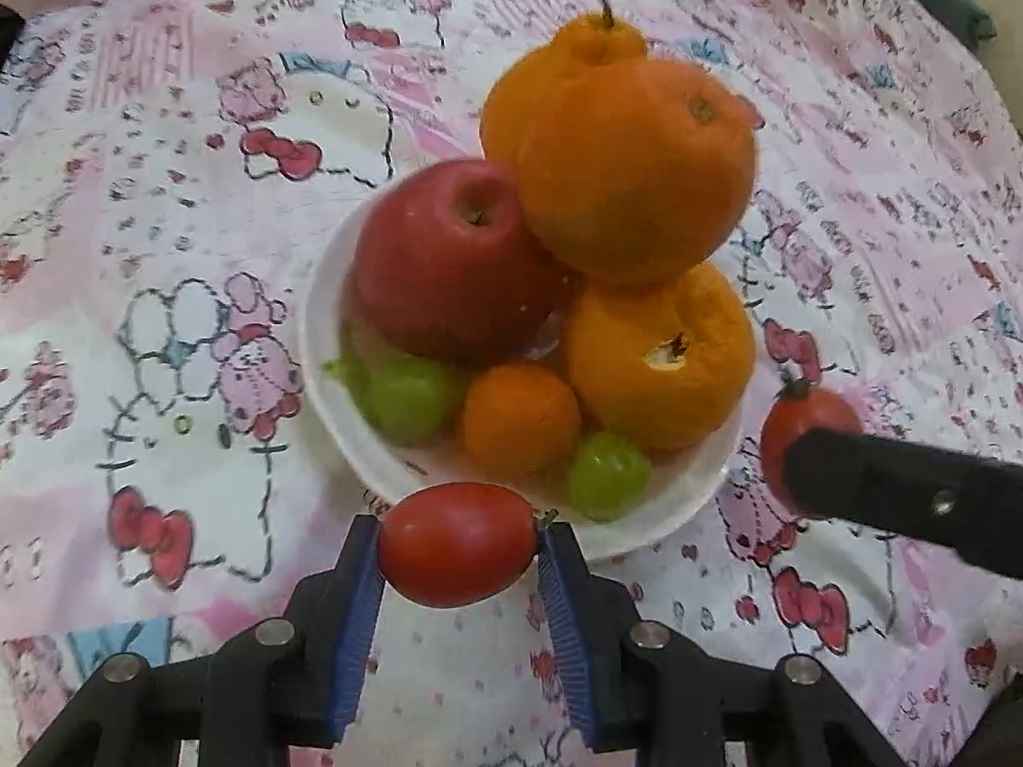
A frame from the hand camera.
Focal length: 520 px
To set a cup down right next to the pink cartoon-print desk cloth at (134, 214), which side of the image should it go on, right or left?
left
Sweeping sideways from the photo's centre, which direction gets you to the pink cartoon-print desk cloth at (134, 214) before you hit the edge, right or left?
left
